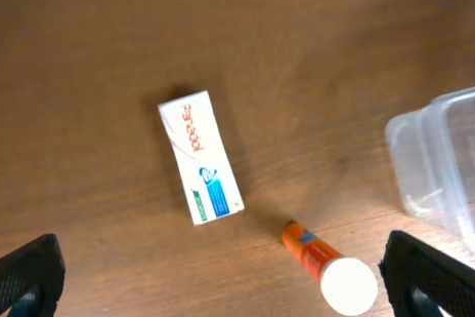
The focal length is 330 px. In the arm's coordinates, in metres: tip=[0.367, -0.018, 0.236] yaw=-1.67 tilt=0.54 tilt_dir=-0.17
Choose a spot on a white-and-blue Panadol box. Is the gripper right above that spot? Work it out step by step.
White-and-blue Panadol box: pixel (215, 200)
Where the gripper would land: (216, 186)
Error right in the image ≈ 0.000 m
Error up in the image ≈ -0.013 m
Image right, in the arm's axes = (cos(yaw), sin(yaw)) = (cos(-1.67), sin(-1.67)) = (-0.099, -0.995)
Image up, in the arm's axes = (-sin(yaw), cos(yaw)) = (0.995, -0.099)
Move = error right × image right + error up × image up = 0.000 × (-0.099, -0.995) + (-0.013) × (0.995, -0.099) = (-0.013, 0.001) m
Target = tip + move = (0.367, -0.018) + (-0.013, 0.001) = (0.354, -0.017) m
Distance to move = √((-0.013)² + 0.001²) = 0.013 m
Lined up (within 0.02 m)? 0.013 < 0.02, so yes
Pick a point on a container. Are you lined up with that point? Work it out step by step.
Container: pixel (472, 154)
Where the gripper would land: (216, 186)
Error right in the image ≈ 0.281 m
Error up in the image ≈ 0.033 m
Image right, in the arm's axes = (cos(yaw), sin(yaw)) = (cos(-1.67), sin(-1.67)) = (-0.099, -0.995)
Image up, in the arm's axes = (-sin(yaw), cos(yaw)) = (0.995, -0.099)
Move = error right × image right + error up × image up = 0.281 × (-0.099, -0.995) + 0.033 × (0.995, -0.099) = (0.005, -0.283) m
Target = tip + move = (0.367, -0.018) + (0.005, -0.283) = (0.372, -0.301) m
Distance to move = √(0.005² + (-0.283)²) = 0.283 m
Lined up (within 0.02 m)? 0.283 ≥ 0.02, so no
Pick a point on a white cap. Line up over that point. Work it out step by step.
White cap: pixel (349, 282)
Where the gripper would land: (216, 186)
Error right in the image ≈ 0.086 m
Error up in the image ≈ -0.052 m
Image right, in the arm's axes = (cos(yaw), sin(yaw)) = (cos(-1.67), sin(-1.67)) = (-0.099, -0.995)
Image up, in the arm's axes = (-sin(yaw), cos(yaw)) = (0.995, -0.099)
Move = error right × image right + error up × image up = 0.086 × (-0.099, -0.995) + (-0.052) × (0.995, -0.099) = (-0.060, -0.080) m
Target = tip + move = (0.367, -0.018) + (-0.060, -0.080) = (0.307, -0.098) m
Distance to move = √((-0.060)² + (-0.080)²) = 0.100 m
Lined up before moving (within 0.02 m)? 0.100 ≥ 0.02, so no
